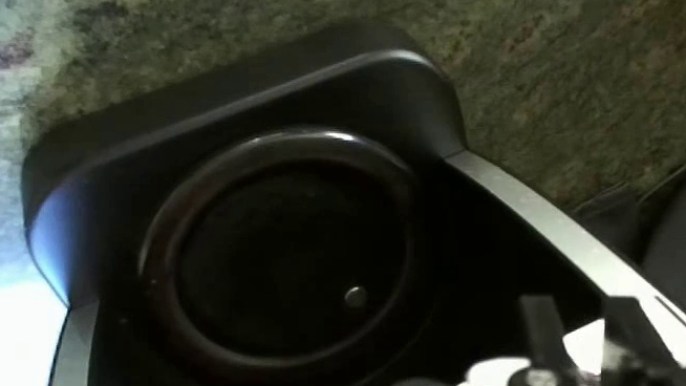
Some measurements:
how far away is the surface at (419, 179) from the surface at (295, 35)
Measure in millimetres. 86
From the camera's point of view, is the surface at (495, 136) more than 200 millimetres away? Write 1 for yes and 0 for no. 1
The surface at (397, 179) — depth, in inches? 14
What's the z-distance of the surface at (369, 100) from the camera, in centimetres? 34
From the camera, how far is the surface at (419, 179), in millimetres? 361
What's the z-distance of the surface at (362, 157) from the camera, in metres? 0.34
